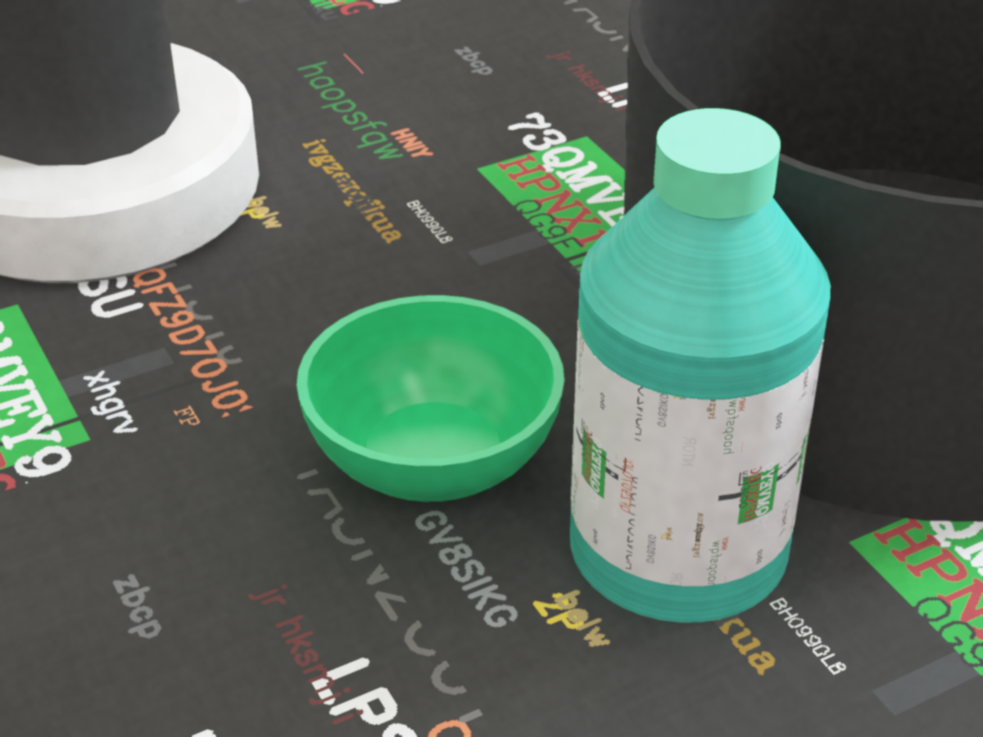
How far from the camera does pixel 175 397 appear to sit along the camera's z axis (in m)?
0.547

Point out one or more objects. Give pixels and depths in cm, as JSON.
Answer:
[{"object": "bottle", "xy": [695, 379], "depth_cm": 41.4}]

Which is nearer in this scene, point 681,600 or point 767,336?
point 767,336

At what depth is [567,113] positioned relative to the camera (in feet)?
2.253

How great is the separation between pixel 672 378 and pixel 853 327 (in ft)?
0.244

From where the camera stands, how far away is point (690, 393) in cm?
41.7

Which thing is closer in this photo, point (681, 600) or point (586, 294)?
point (586, 294)

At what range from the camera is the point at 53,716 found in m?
0.445

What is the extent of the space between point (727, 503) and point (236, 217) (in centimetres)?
25.5

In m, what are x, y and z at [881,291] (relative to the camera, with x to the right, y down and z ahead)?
(0.106, -0.021, 0.452)

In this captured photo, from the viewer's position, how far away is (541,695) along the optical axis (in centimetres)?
45.0

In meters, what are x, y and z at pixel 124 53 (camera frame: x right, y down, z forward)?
(-0.127, -0.109, 0.576)

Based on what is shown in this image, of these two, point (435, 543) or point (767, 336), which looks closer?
point (767, 336)

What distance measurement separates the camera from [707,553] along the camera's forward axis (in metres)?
0.452

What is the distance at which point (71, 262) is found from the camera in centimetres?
58.5

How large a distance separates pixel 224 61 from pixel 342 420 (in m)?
0.259

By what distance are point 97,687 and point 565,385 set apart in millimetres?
184

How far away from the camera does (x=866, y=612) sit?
1.551 feet
